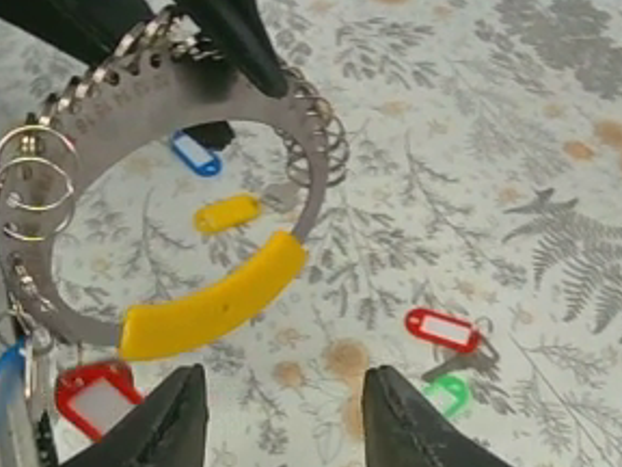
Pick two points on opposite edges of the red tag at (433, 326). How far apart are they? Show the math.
Physical span ≈ 4.8 cm
Edges: (406, 316), (479, 343)
Apparent span = sqrt((479 - 406)^2 + (343 - 316)^2) = 78 px
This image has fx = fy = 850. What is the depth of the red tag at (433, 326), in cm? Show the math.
Distance = focal length * physical span / apparent span = 850 * 4.8 / 78 = 52.3 cm
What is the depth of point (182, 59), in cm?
25.7
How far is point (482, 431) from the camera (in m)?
0.50
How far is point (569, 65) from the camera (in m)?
0.71
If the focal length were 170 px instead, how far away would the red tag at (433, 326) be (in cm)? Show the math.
Distance = focal length * physical span / apparent span = 170 * 4.8 / 78 = 10.5 cm
